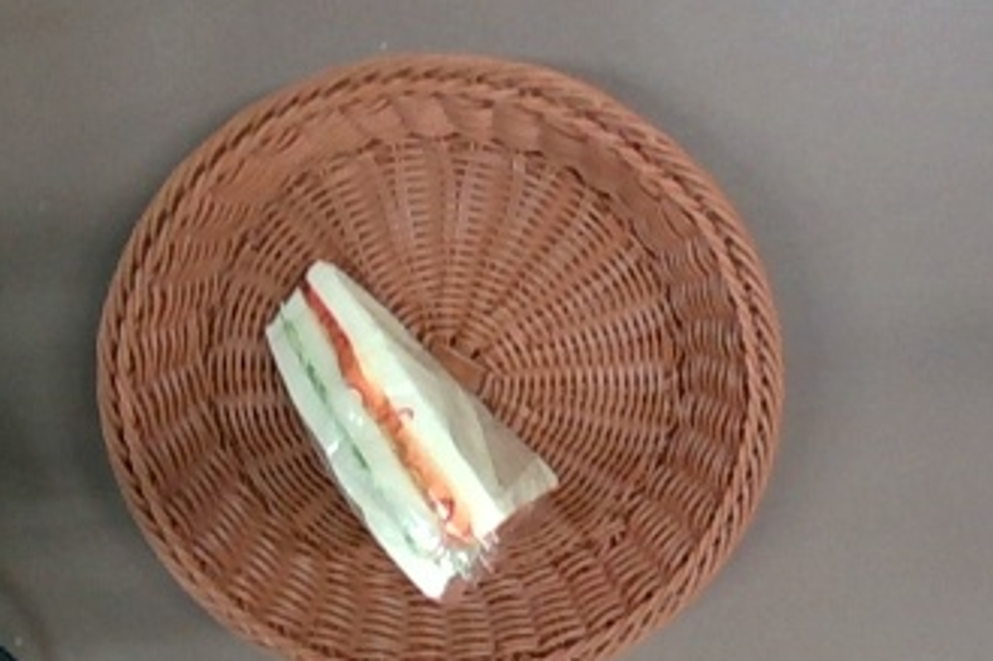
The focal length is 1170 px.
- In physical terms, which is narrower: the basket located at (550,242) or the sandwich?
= sandwich
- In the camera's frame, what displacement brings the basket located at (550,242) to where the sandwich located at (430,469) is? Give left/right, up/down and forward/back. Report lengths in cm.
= 4.8 to the left; 9.5 down; 6.6 back
